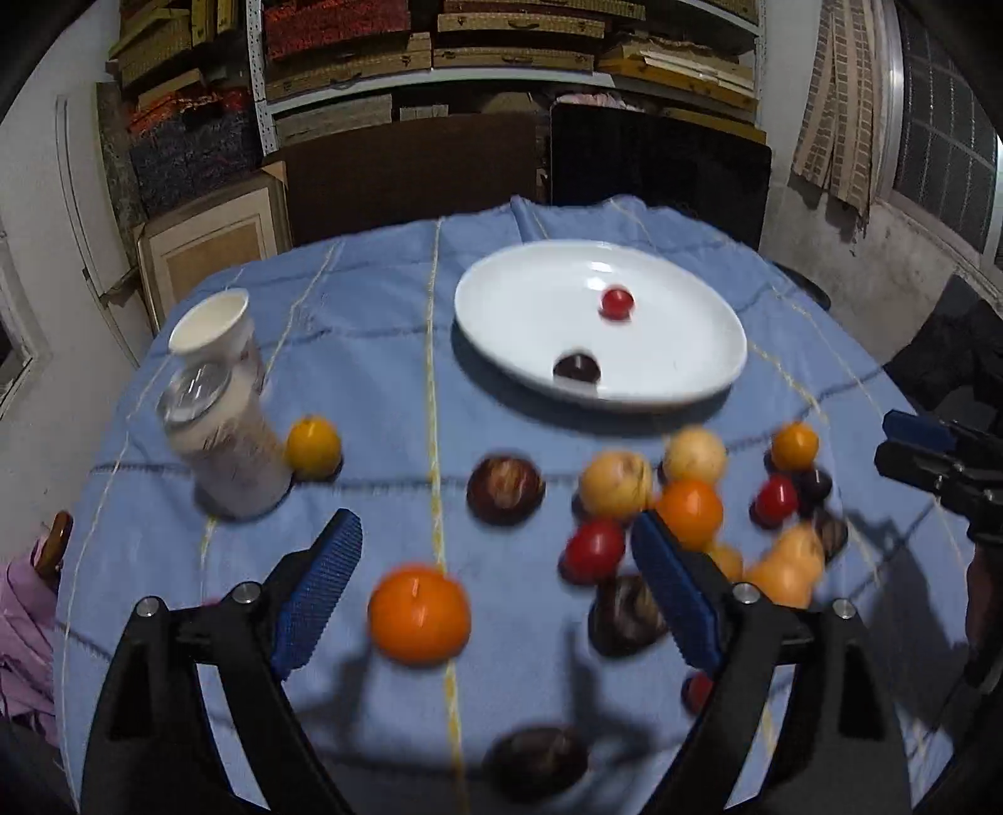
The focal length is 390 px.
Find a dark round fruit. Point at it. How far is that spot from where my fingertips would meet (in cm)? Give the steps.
Where the fingertips would meet: pixel (495, 514), depth ≈ 13.1 cm
Dark round fruit: pixel (506, 488), depth ≈ 20.2 cm
Forward = object depth - fingertip depth = 20.2 - 13.1 = 7.1 cm
Right of the fingertips ≈ 0.6 cm
Down from the fingertips ≈ 0.5 cm
Total distance = sqrt(forward^2 + right^2 + down^2) = sqrt(7.1^2 + 0.6^2 + 0.5^2) = 7.1 cm
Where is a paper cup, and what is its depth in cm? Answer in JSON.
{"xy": [217, 329], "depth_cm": 23.0}
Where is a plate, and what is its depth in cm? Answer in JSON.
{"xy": [527, 304], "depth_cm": 35.3}
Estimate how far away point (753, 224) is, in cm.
123.5
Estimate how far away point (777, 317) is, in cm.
32.6
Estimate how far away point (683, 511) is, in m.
0.17
